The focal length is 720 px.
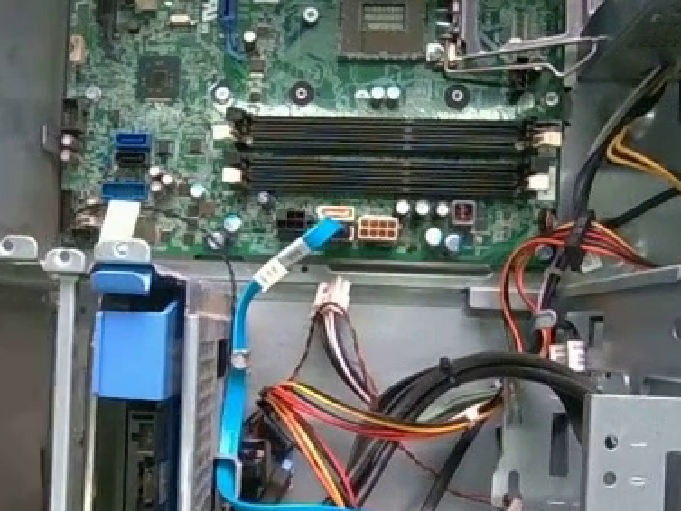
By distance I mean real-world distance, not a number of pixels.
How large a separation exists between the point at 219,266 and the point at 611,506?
215 millimetres

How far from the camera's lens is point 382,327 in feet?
1.17

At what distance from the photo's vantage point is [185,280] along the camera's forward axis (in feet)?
0.72

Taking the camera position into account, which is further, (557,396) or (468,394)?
(468,394)

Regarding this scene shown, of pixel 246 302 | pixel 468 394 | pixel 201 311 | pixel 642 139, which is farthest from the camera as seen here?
pixel 642 139

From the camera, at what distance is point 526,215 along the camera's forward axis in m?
0.35

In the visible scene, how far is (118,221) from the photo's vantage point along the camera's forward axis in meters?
0.29

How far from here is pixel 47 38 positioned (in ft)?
1.12

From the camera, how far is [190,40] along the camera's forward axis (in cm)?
35.9

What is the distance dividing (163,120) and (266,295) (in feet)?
0.33

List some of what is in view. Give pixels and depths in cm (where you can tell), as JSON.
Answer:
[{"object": "green motherboard", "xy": [374, 64], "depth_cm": 35.9}, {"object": "disk", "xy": [130, 475], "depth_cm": 20.7}, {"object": "blue data cable", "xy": [241, 369]}]

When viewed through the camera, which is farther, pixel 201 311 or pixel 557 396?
pixel 557 396

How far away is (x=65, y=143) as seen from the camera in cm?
34.3

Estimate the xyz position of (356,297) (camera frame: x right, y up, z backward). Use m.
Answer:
(0.007, -0.021, -0.357)

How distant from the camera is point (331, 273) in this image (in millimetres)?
358

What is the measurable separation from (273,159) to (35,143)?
4.43 inches

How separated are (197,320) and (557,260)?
7.33 inches

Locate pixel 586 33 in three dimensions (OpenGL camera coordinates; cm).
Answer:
(10.7, 9.7, -33.6)
